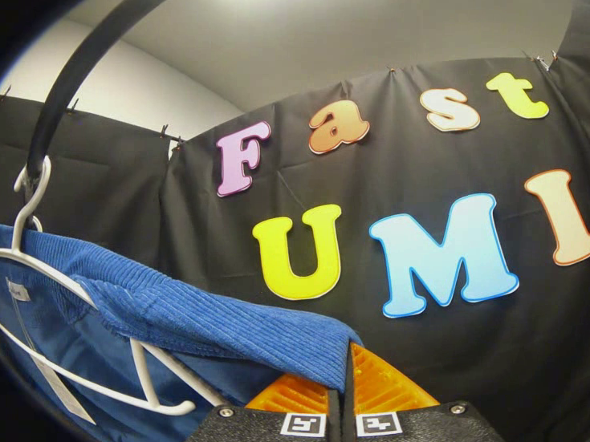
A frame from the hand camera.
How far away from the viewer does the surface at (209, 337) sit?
Looks like 10.9 centimetres.
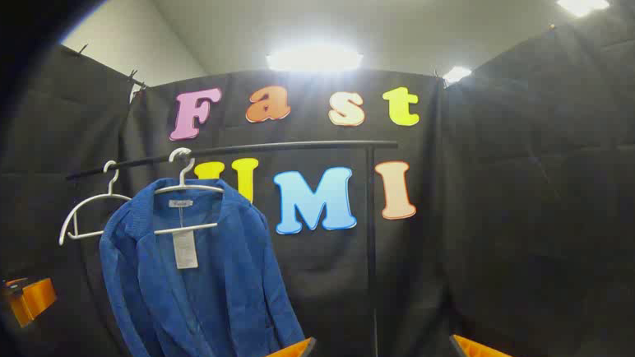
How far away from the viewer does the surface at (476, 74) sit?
Looks like 100.9 centimetres.
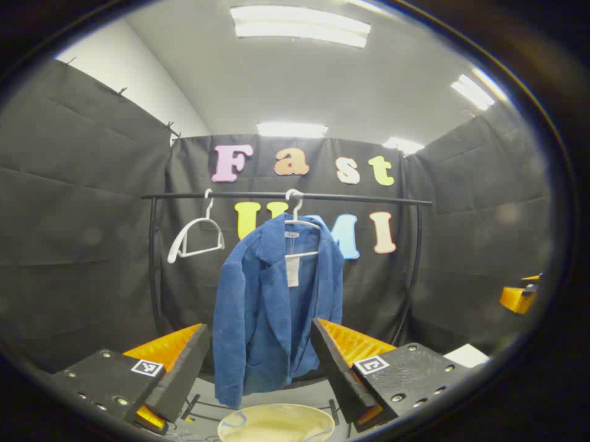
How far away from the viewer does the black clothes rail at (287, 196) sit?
Looks like 57.7 centimetres.
